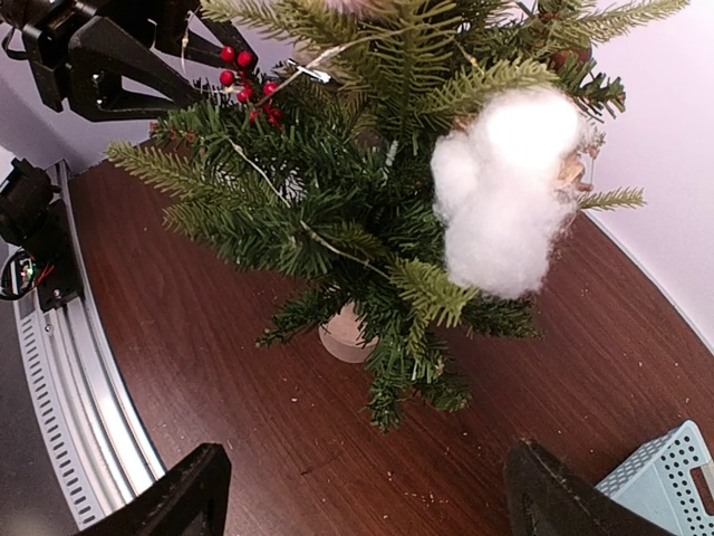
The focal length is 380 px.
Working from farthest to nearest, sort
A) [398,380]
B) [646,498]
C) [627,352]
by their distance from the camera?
[627,352]
[646,498]
[398,380]

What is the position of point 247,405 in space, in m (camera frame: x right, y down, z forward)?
(-0.117, 0.143, 0.355)

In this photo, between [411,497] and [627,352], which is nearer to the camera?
[411,497]

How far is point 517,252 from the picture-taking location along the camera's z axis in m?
0.089

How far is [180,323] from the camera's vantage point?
39.4 centimetres

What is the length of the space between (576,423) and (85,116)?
0.530m

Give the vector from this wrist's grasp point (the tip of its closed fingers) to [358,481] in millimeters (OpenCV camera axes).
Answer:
(-5, 155, 234)

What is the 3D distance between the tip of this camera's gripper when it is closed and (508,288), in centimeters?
6.1

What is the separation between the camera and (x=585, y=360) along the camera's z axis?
0.419 metres

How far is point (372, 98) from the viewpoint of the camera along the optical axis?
0.135 meters

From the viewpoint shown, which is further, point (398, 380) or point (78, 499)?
point (78, 499)

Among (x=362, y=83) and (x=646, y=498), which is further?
(x=646, y=498)

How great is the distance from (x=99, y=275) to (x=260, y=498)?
1.116ft

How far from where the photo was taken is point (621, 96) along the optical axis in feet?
0.409

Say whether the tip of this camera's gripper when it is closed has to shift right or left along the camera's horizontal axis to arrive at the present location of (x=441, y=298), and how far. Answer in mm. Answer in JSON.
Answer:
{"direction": "right", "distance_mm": 21}

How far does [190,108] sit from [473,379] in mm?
376

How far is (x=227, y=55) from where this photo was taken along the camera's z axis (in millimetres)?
173

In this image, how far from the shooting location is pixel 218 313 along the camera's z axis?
0.408m

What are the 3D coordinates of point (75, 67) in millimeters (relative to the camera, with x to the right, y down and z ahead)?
(-132, -91, 123)

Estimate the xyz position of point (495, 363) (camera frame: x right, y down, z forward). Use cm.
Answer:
(15.4, 11.3, 40.8)

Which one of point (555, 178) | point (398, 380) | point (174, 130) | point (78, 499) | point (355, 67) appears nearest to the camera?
point (555, 178)

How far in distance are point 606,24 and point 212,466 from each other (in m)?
0.230

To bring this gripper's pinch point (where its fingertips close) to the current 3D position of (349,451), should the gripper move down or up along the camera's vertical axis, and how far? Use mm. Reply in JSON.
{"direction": "down", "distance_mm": 128}

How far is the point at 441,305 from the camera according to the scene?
0.104 meters

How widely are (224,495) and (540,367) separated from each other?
41.1 cm

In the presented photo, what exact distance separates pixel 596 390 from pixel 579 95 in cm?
40.9

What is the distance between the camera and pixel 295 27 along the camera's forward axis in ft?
0.337
